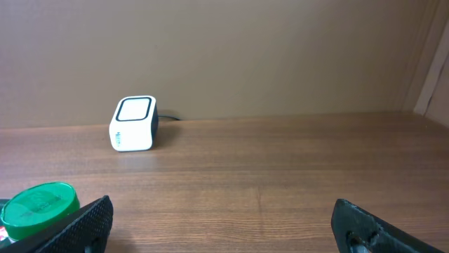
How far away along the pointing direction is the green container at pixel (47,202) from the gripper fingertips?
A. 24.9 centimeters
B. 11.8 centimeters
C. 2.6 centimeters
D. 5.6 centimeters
B
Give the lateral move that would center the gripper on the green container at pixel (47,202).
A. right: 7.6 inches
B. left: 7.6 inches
B
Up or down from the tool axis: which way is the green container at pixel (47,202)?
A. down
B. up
A
